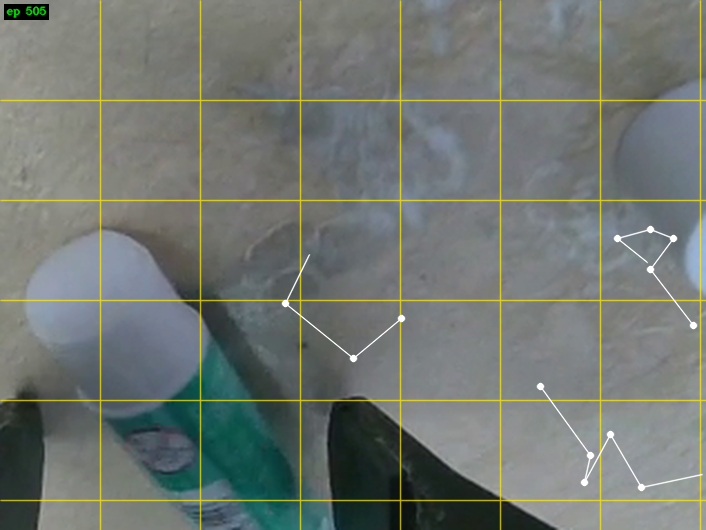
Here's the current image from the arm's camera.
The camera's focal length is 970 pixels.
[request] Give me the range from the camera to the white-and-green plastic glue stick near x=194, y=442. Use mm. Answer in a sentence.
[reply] The distance between the lens and the white-and-green plastic glue stick near x=194, y=442 is 128 mm.
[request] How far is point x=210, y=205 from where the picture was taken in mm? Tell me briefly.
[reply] Point x=210, y=205 is at a depth of 127 mm.
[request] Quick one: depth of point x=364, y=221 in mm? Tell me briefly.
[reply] Point x=364, y=221 appears at a camera distance of 134 mm.
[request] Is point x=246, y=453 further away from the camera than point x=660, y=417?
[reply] No.
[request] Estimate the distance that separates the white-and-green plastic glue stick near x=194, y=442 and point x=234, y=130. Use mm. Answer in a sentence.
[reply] From the white-and-green plastic glue stick near x=194, y=442 to point x=234, y=130 it is 42 mm.
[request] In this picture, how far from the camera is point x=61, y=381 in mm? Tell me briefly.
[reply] From the lens, point x=61, y=381 is about 141 mm away.
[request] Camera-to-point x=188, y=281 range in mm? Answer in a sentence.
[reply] From where the picture was taken, point x=188, y=281 is about 134 mm away.
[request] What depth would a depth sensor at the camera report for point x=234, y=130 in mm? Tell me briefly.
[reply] Judging by eye, point x=234, y=130 is 121 mm from the camera.
